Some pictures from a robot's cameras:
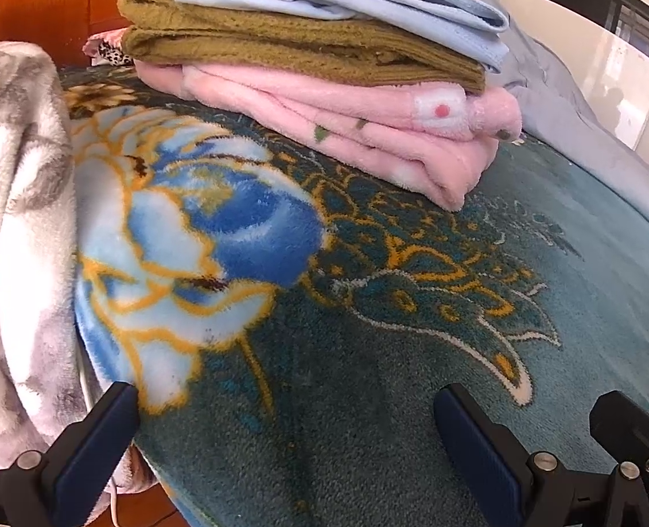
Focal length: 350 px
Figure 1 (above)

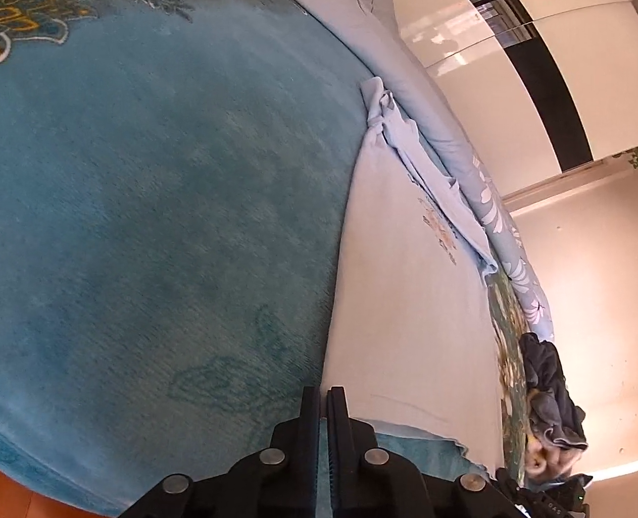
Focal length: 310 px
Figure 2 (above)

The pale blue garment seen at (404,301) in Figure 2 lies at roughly 0.226 m from the camera.
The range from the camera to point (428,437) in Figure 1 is 0.092 m.
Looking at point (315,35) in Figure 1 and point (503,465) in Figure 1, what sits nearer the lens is point (503,465) in Figure 1.
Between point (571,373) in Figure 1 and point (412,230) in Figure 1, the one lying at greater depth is point (412,230) in Figure 1.
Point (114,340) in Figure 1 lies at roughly 0.096 m from the camera.
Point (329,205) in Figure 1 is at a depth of 0.164 m.
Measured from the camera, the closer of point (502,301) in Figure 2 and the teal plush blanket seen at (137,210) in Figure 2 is the teal plush blanket seen at (137,210) in Figure 2.
